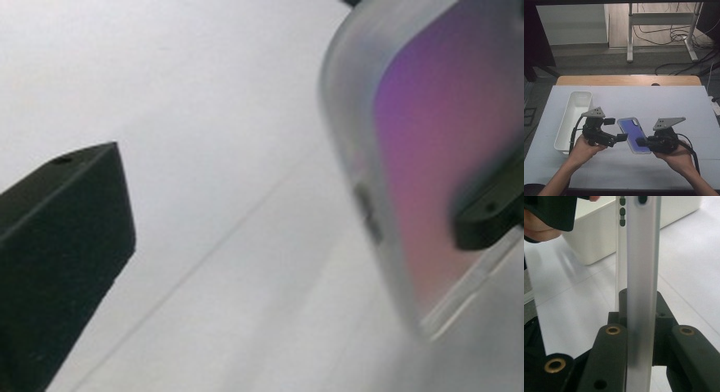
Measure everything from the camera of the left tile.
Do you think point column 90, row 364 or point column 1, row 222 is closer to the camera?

It's point column 1, row 222.

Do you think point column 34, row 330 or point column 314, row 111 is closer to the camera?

It's point column 34, row 330.

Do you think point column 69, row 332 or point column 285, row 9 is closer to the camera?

It's point column 69, row 332.

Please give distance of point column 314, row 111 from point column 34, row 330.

Looks like 32.2 centimetres.

